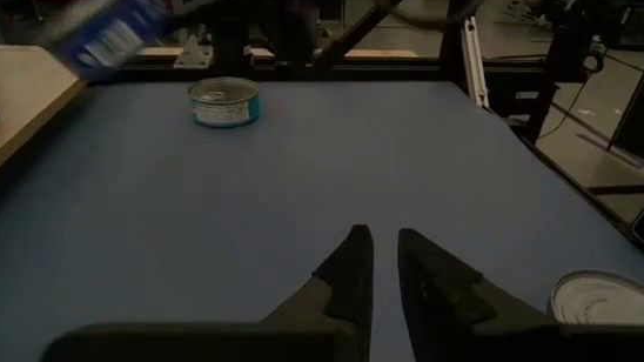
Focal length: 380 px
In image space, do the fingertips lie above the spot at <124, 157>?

No.

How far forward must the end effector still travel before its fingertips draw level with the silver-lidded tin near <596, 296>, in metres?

About 0.104m.

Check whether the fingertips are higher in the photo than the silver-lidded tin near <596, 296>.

Yes.

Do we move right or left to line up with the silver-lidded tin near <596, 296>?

Right.

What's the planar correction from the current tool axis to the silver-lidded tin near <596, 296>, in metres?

Right by 0.143m / down by 0.094m.

